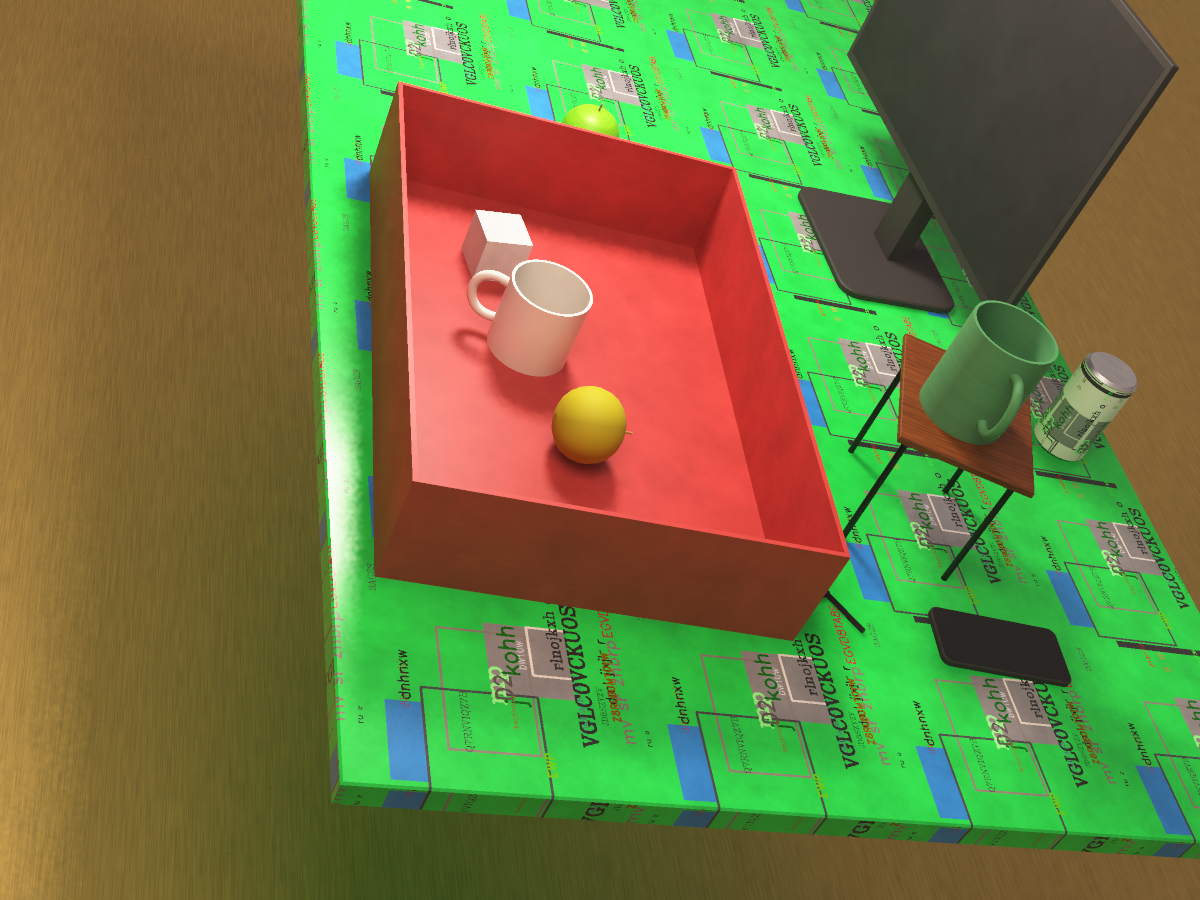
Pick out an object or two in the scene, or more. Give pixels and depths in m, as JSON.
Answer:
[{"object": "phone", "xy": [998, 647], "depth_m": 1.566}, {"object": "mug", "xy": [987, 373], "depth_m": 1.484}]

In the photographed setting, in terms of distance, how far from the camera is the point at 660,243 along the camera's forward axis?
73.91 inches

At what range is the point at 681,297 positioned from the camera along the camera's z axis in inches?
71.36

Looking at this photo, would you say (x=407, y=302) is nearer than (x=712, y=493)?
Yes

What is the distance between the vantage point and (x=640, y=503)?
5.039 ft

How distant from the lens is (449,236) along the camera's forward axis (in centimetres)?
173.6

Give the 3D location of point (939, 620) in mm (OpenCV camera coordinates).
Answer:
(334, 168, 1563)

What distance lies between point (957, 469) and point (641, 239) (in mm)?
459

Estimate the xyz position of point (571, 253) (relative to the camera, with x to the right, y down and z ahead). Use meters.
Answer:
(-0.032, -0.223, 1.796)

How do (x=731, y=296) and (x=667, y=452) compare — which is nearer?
(x=667, y=452)

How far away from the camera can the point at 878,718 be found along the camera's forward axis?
1447 millimetres

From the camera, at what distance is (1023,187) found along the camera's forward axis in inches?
69.39

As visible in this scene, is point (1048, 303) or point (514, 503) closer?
point (514, 503)

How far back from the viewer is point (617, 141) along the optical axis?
177.8 cm

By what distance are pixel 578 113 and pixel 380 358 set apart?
544 millimetres

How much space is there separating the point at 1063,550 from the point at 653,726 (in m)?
0.62

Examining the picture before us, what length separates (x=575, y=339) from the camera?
1.62m

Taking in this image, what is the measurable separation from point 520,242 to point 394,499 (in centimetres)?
44.7
